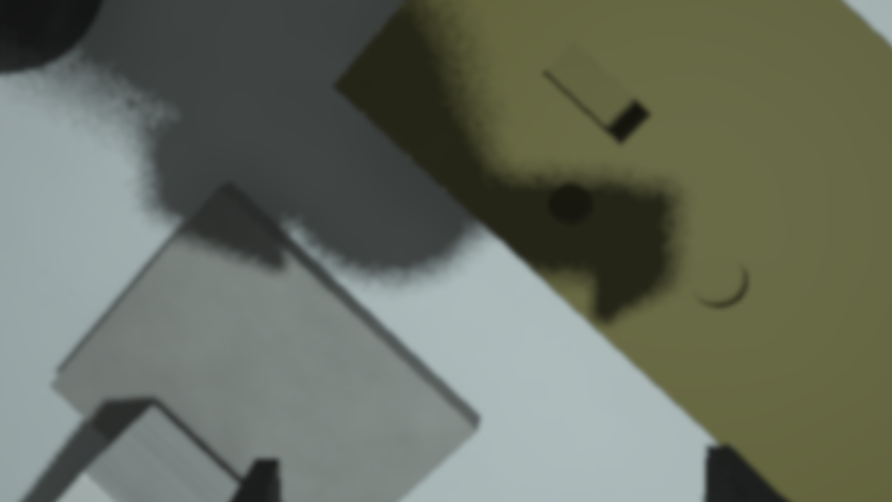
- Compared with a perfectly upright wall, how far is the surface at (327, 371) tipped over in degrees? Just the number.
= 90
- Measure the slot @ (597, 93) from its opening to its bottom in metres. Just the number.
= 0.016
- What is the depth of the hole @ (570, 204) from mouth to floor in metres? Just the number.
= 0.008
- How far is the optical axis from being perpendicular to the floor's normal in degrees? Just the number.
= 71
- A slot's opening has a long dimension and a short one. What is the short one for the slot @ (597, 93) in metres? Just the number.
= 0.012
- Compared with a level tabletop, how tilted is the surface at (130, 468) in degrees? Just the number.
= 80
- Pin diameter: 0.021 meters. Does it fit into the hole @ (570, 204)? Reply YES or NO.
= NO.
